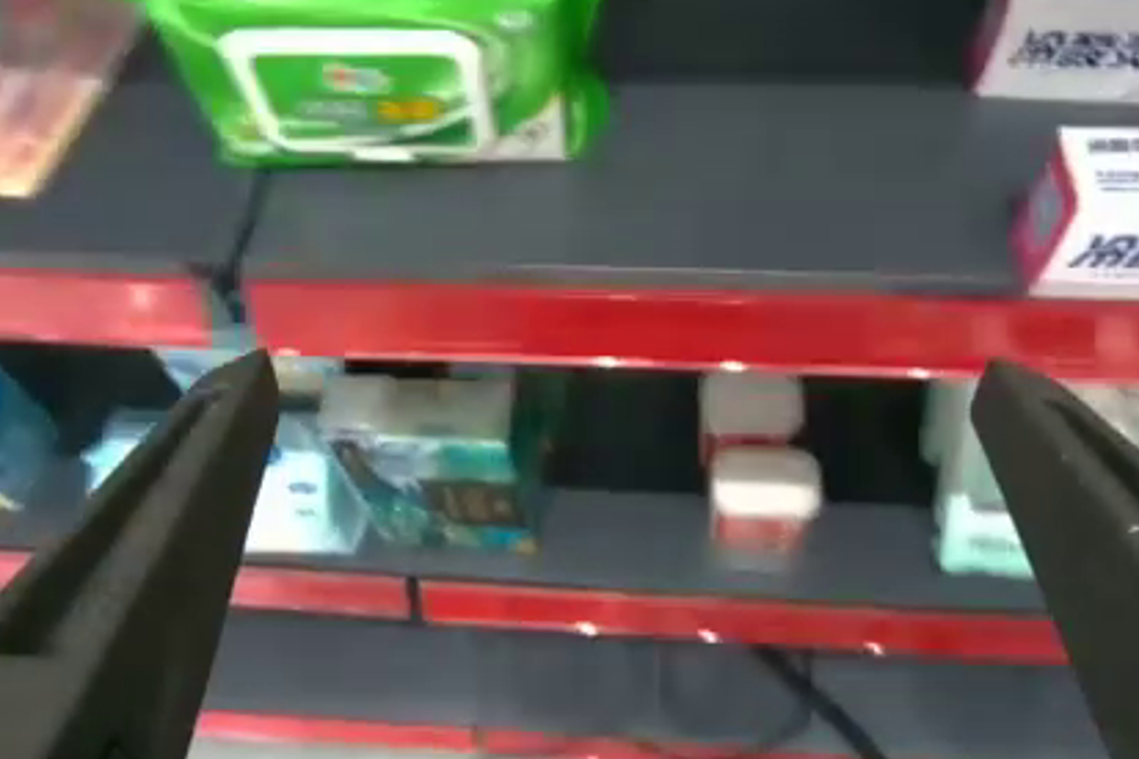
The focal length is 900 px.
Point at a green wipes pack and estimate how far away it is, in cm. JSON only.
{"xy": [379, 34], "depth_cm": 38.4}
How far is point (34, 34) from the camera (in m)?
0.514
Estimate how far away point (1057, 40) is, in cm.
42.3
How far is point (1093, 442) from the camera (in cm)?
10.4
